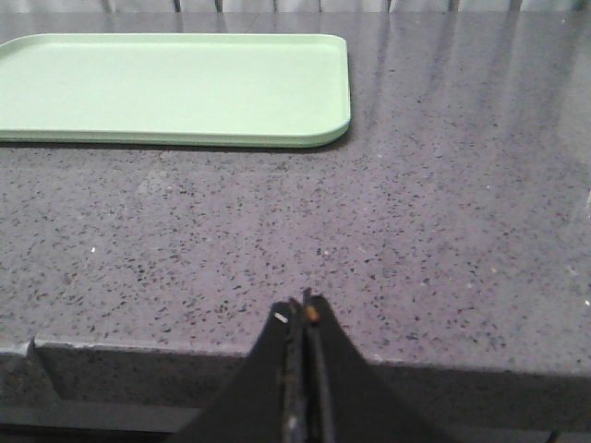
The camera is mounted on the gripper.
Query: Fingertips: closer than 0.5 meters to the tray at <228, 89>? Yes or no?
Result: Yes
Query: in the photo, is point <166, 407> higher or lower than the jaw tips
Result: Lower
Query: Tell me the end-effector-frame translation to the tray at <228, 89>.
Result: 0.062 meters left / 0.029 meters up / 0.318 meters forward
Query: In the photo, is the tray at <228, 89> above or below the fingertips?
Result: Above
